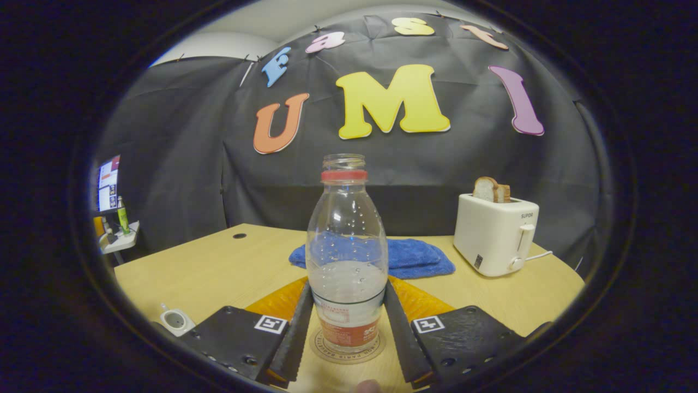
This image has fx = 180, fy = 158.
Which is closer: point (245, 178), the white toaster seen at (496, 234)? the white toaster seen at (496, 234)
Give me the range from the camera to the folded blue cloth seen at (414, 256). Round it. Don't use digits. thirty-five centimetres
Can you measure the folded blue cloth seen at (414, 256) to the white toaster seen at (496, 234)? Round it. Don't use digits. nineteen centimetres
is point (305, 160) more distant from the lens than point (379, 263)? yep
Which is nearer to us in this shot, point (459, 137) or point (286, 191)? point (459, 137)
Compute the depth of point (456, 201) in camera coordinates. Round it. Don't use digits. forty-five centimetres
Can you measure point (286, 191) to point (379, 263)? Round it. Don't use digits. sixty-three centimetres
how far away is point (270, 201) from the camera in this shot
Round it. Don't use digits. seventy-one centimetres
